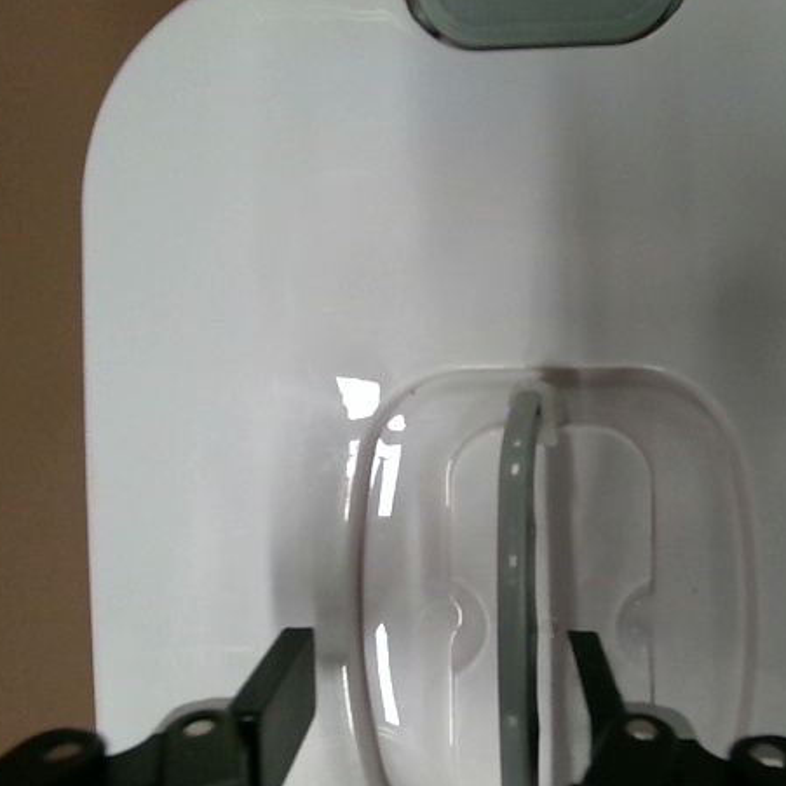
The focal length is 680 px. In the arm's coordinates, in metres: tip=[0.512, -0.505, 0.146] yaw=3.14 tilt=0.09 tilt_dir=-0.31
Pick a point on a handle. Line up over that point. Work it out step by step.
Handle: pixel (518, 628)
Spot straight below the gripper: (439, 661)
Error right in the image ≈ 0.021 m
Error up in the image ≈ 0.018 m
Image right, in the arm's axes = (cos(yaw), sin(yaw)) = (cos(3.14), sin(3.14)) = (-1.000, 0.002)
Image up, in the arm's axes = (-sin(yaw), cos(yaw)) = (-0.002, -1.000)
Move = error right × image right + error up × image up = 0.021 × (-1.000, 0.002) + 0.018 × (-0.002, -1.000) = (-0.021, -0.018) m
Target = tip + move = (0.512, -0.505) + (-0.021, -0.018) = (0.491, -0.523) m
Distance to move = √((-0.021)² + (-0.018)²) = 0.028 m
Lined up to begin with (within 0.02 m)? 0.028 ≥ 0.02, so no
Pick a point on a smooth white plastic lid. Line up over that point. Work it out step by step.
Smooth white plastic lid: pixel (269, 244)
Spot straight below the gripper: (439, 661)
Error right in the image ≈ -0.039 m
Error up in the image ≈ 0.102 m
Image right, in the arm's axes = (cos(yaw), sin(yaw)) = (cos(3.14), sin(3.14)) = (-1.000, 0.002)
Image up, in the arm's axes = (-sin(yaw), cos(yaw)) = (-0.002, -1.000)
Move = error right × image right + error up × image up = -0.039 × (-1.000, 0.002) + 0.102 × (-0.002, -1.000) = (0.039, -0.102) m
Target = tip + move = (0.512, -0.505) + (0.039, -0.102) = (0.551, -0.607) m
Distance to move = √(0.039² + (-0.102)²) = 0.109 m
Lined up to begin with (within 0.02 m)? 0.109 ≥ 0.02, so no
